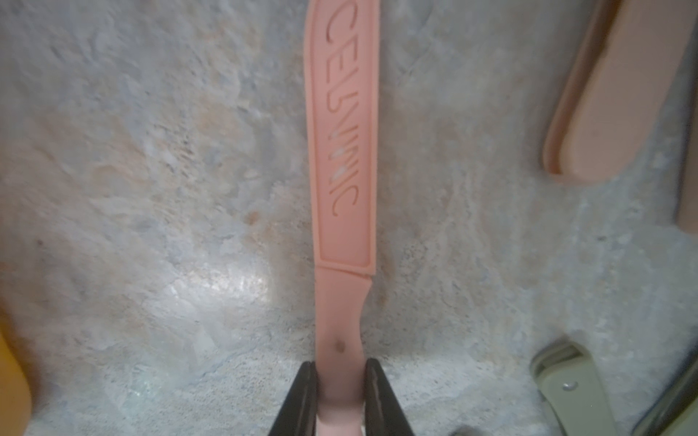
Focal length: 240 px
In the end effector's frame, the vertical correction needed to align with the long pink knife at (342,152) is 7.5 cm up.
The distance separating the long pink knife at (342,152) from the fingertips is 7.5 cm.
